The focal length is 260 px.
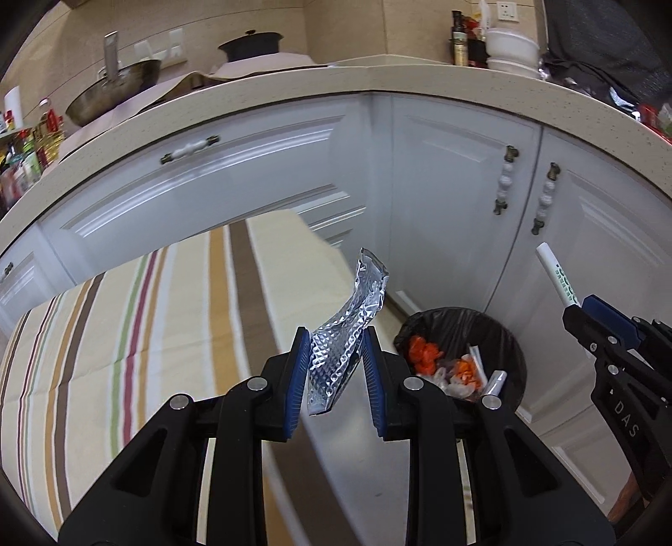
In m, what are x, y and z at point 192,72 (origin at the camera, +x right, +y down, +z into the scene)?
(-0.275, -0.378, 0.324)

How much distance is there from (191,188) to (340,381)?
0.48m

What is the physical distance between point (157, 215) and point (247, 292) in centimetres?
33.5

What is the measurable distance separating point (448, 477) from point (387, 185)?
65.9 centimetres

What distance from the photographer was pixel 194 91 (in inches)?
13.29

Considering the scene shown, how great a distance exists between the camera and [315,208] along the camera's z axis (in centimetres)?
62.2

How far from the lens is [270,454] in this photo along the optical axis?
0.14 meters

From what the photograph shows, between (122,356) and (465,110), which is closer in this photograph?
(122,356)

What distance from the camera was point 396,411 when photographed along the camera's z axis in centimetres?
6.7

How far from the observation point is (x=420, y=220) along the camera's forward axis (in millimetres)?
580

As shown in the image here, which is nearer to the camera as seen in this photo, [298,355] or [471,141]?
[298,355]

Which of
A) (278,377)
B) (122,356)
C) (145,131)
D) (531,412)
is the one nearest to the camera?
(278,377)

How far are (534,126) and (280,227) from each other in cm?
40.0

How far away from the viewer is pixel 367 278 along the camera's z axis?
13.5 centimetres

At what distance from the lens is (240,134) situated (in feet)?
1.38

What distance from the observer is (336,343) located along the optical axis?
12.0 centimetres

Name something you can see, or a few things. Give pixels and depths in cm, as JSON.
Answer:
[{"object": "striped bench", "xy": [139, 336], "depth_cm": 21.6}, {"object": "black-lined bin", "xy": [462, 324], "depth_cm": 48.2}]

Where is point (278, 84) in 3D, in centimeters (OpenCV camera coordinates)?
(-10.9, -34.8, 38.1)
